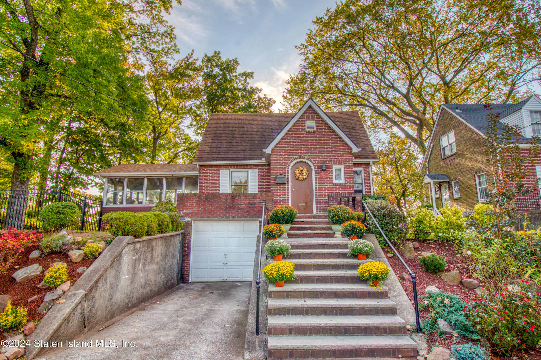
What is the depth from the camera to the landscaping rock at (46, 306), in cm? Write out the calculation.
Edge pixels: (52, 299), (38, 313)
Physical size across the view ≈ 33.4 cm
Apparent size = √((52 - 38)² + (313 - 299)²) = 20 px
Focal length ≈ 250 px
Distance = focal length · physical size / apparent size = 250 · 33.4 / 20 = 417.5 cm
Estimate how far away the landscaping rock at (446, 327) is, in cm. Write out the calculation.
Edge pixels: (437, 319), (452, 333)
Physical size across the view ≈ 36.1 cm
Apparent size = √((452 - 437)² + (333 - 319)²) = 21 px
Distance = focal length · physical size / apparent size = 250 · 36.1 / 21 = 429.8 cm
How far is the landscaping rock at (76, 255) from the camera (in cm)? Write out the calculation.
Edge pixels: (67, 253), (84, 253)
Physical size across the view ≈ 35.9 cm
Apparent size = 84 - 67 = 17 px
Distance = focal length · physical size / apparent size = 250 · 35.9 / 17 = 527.9 cm
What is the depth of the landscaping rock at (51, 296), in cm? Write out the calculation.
Edge pixels: (43, 298), (63, 293)
Physical size across the view ≈ 36.6 cm
Apparent size = √((63 - 43)² + (298 - 293)²) = 21 px
Distance = focal length · physical size / apparent size = 250 · 36.6 / 21 = 435.7 cm
